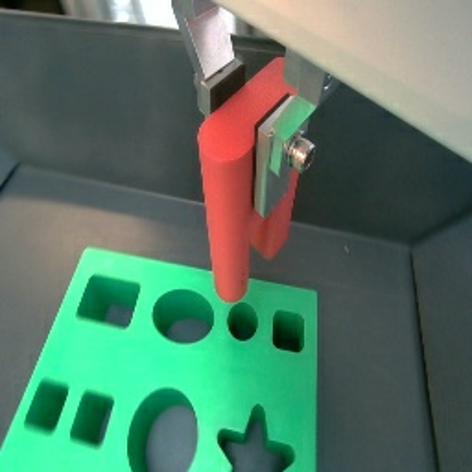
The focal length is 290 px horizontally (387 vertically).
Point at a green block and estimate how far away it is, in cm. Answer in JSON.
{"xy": [109, 365], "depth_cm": 23.7}
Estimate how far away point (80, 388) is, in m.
0.23
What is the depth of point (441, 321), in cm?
27.5
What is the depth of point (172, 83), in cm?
30.3
